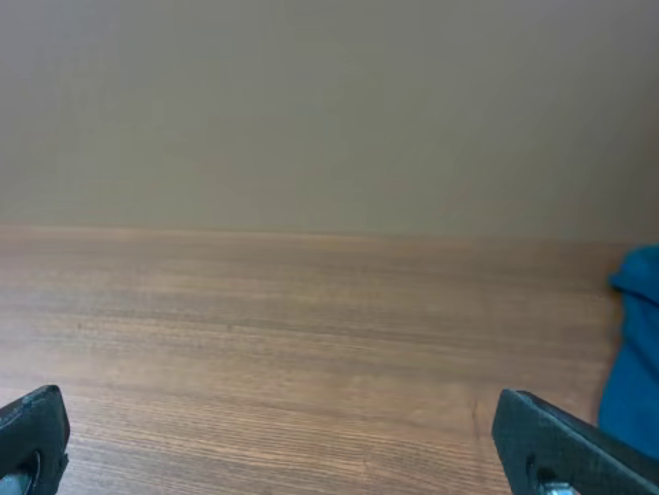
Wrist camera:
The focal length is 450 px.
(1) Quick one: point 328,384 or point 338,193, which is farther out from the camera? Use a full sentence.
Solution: In terms of distance to the camera, between point 338,193 and point 328,384 the larger belongs to point 338,193.
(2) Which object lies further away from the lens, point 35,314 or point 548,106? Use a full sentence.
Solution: Checking point 35,314 against point 548,106, the farther from the camera turns out to be point 548,106.
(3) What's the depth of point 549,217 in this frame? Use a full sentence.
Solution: In this image, the depth of point 549,217 is roughly 60.0 centimeters.
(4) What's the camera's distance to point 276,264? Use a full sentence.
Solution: The range from the camera to point 276,264 is 55.5 centimeters.
